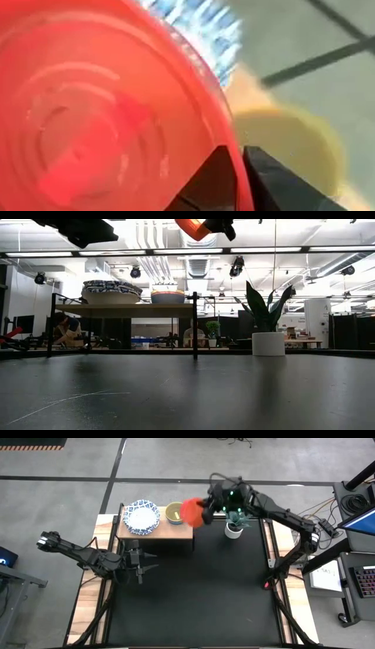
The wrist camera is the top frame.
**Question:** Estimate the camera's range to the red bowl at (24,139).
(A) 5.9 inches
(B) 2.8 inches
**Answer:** A

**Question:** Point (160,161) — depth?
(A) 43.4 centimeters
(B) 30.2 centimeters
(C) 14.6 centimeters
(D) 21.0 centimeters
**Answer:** C

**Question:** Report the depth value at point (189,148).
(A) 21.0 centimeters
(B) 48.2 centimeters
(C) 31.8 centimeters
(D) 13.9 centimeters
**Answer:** D

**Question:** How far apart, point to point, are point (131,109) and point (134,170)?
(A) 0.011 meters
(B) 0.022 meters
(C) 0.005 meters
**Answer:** B

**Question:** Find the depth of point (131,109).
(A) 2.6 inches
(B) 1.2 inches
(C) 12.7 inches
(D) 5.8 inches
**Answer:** D

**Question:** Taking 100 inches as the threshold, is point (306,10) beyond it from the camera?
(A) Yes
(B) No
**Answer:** B

